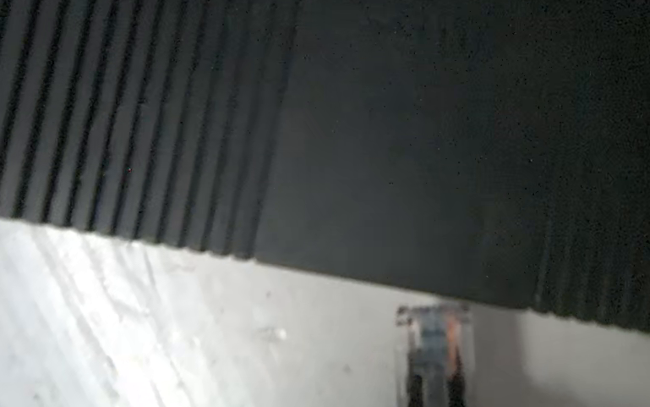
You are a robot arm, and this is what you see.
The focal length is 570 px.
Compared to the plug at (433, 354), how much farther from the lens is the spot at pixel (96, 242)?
0.9 in
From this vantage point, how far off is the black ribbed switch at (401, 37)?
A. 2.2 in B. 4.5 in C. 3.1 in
C
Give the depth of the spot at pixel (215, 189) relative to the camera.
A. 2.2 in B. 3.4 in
B
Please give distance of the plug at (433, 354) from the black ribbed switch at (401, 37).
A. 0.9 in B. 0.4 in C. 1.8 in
C
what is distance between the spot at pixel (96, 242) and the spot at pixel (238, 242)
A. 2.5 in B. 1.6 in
B
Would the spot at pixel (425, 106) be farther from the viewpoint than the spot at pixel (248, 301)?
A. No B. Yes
A
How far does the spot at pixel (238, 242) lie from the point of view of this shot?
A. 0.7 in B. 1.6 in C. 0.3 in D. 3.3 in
D
